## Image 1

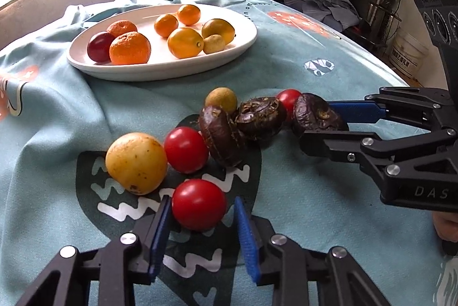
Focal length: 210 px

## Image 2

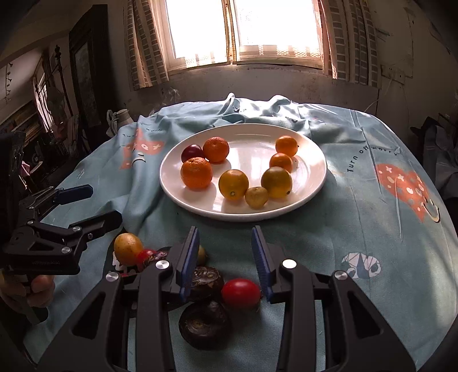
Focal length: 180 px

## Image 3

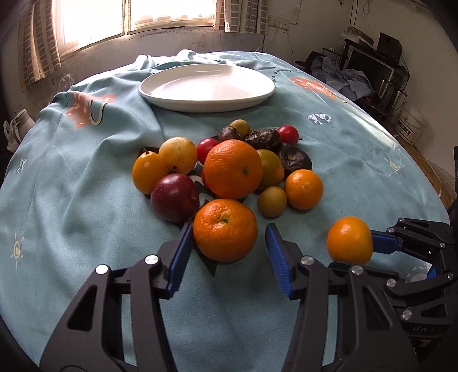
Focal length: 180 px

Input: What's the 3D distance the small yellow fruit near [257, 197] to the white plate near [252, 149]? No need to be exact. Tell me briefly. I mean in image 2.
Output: Around 15cm, point to point.
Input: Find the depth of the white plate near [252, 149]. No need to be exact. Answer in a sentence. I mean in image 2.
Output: I'd estimate 32cm.
